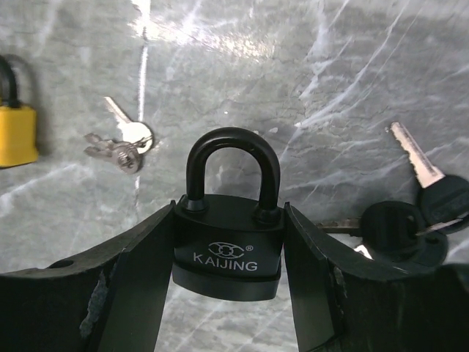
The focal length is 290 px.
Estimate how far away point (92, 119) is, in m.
0.179
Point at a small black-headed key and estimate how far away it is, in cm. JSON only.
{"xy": [443, 194], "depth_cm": 13.9}
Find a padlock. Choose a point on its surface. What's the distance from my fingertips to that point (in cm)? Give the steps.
Where the fingertips would meet: pixel (229, 210), depth ≈ 14.9 cm
Padlock: pixel (229, 236), depth ≈ 12.2 cm
Forward = object depth − fingertip depth = 12.2 − 14.9 = -2.7 cm
Right of the fingertips ≈ 0.1 cm
Down from the fingertips ≈ 0.8 cm
Distance = √(forward² + right² + down²) = √((-2.7)² + 0.1² + 0.8²) = 2.8 cm
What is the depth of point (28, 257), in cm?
24.0
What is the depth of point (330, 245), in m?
0.090
